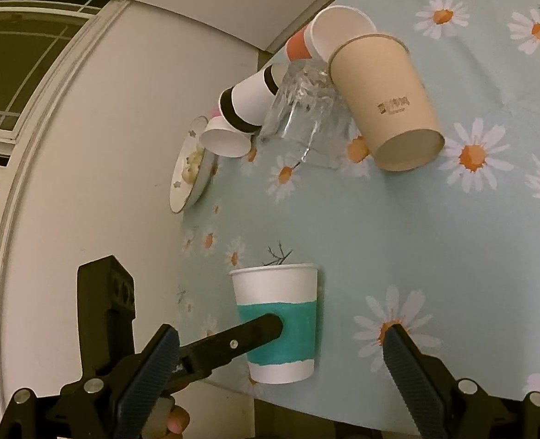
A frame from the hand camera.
Could you estimate how far the point at column 515, row 228 is from the camera, in mm? Digits only.
Answer: 116
Work out how far the point at column 255, row 36 is from the camera's viewpoint. I need it in mm. Digits only.
Answer: 1361
Find the distance between the point at column 255, row 36 and the point at column 67, row 342. I need it in mm. Digits only.
Answer: 1636
